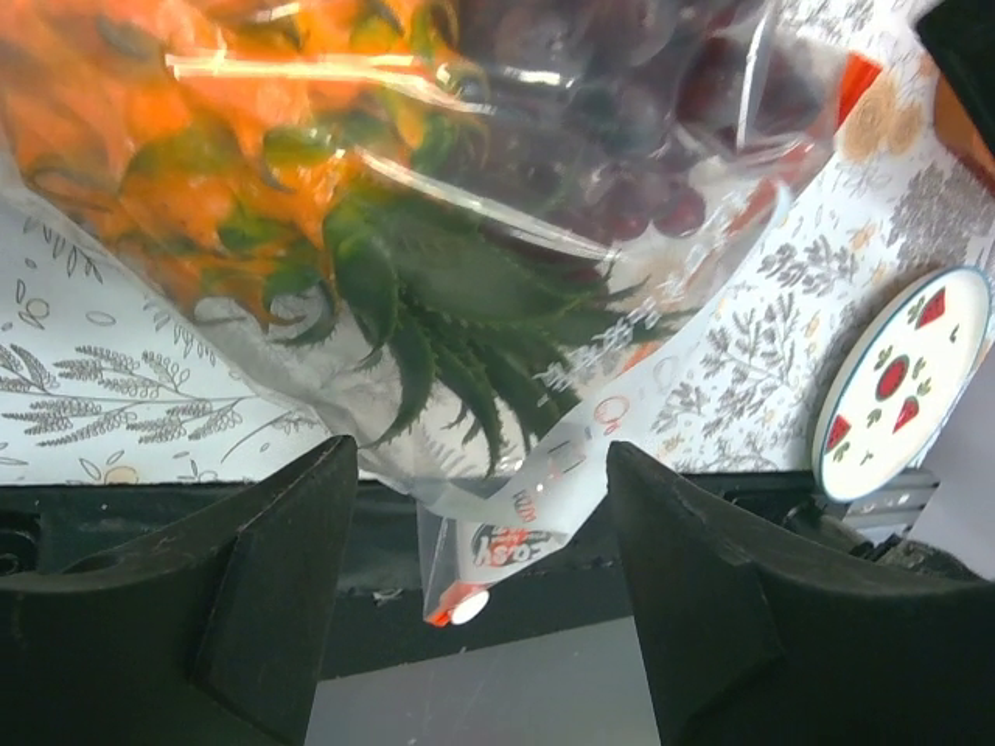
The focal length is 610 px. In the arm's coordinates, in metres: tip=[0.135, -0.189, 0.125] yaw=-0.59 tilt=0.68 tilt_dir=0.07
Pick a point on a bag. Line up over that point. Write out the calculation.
Bag: pixel (437, 216)
Where the gripper would land: (475, 448)
Offset right in the picture ~ -0.009 m
Offset up in the picture ~ 0.058 m
Picture right, in the arm's axes = (cos(yaw), sin(yaw)) = (cos(-0.59), sin(-0.59)) = (0.831, -0.556)
Picture up, in the arm's axes = (-sin(yaw), cos(yaw)) = (0.556, 0.831)
Move = offset right * picture right + offset up * picture up = -0.009 * (0.831, -0.556) + 0.058 * (0.556, 0.831) = (0.025, 0.053) m
Goal = tip + move = (0.135, -0.189) + (0.025, 0.053) = (0.160, -0.136) m
Length of the move = sqrt(0.025**2 + 0.053**2) = 0.059 m
Lined up before moving (within 0.02 m)? 0.059 >= 0.02, so no
